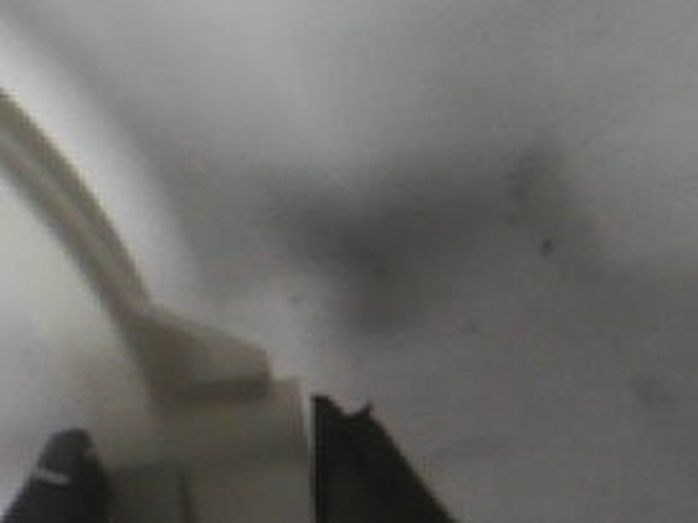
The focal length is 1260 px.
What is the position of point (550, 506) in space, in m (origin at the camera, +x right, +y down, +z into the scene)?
(0.023, 0.028, 0.153)

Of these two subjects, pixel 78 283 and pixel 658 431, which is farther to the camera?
pixel 658 431

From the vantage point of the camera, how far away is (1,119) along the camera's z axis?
103 millimetres

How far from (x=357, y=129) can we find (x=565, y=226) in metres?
0.025

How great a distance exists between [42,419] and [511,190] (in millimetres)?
62

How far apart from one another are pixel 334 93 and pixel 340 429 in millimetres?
42

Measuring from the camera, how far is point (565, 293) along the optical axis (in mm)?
144

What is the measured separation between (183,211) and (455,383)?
0.037 meters

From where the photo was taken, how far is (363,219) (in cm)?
14.1

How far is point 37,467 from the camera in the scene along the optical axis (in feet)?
0.337

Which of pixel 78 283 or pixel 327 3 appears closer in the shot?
pixel 78 283

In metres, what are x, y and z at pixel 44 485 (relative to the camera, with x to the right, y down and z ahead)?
(-0.024, 0.018, 0.098)

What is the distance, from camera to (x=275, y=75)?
0.136 meters

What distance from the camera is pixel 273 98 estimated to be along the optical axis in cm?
13.7

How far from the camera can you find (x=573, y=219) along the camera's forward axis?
0.141m

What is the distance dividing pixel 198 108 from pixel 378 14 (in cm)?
2.2

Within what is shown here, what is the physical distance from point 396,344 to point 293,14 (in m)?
0.040

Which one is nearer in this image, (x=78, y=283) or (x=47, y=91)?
(x=78, y=283)

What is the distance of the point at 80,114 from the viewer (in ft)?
0.452

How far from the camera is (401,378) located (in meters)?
0.148

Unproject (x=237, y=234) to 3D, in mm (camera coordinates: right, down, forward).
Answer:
(-13, -3, 142)
